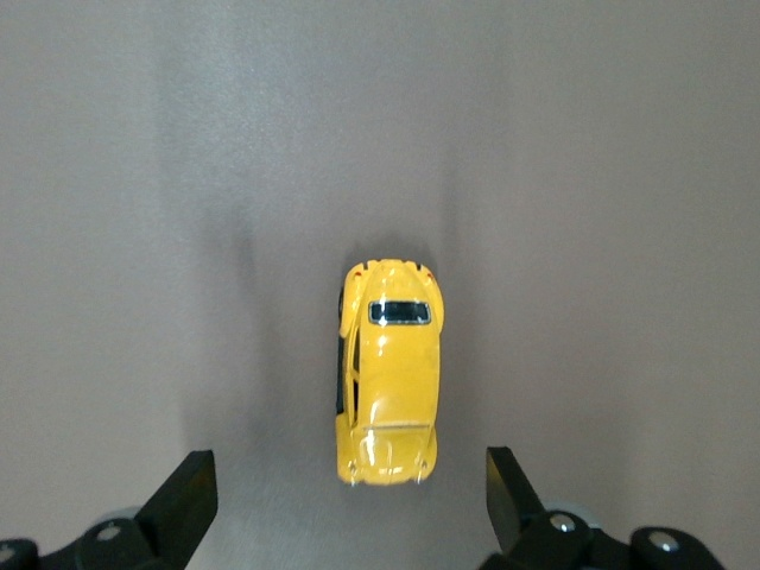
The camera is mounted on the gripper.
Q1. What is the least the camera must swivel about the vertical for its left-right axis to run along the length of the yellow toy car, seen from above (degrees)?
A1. 88°

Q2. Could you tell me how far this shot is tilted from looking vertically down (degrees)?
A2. 11°

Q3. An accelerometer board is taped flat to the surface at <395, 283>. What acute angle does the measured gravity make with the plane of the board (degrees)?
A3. 52°

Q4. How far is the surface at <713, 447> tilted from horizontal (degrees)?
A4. 0°

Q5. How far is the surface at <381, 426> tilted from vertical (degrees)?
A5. 72°

